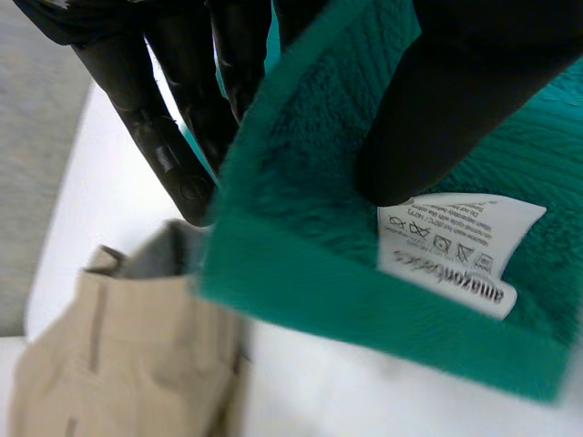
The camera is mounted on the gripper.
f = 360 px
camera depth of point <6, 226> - 52 cm
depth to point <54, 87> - 53 cm
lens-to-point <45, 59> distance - 51 cm
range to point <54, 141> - 54 cm
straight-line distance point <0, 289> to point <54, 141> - 24 cm
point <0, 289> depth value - 54 cm
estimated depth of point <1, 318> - 55 cm
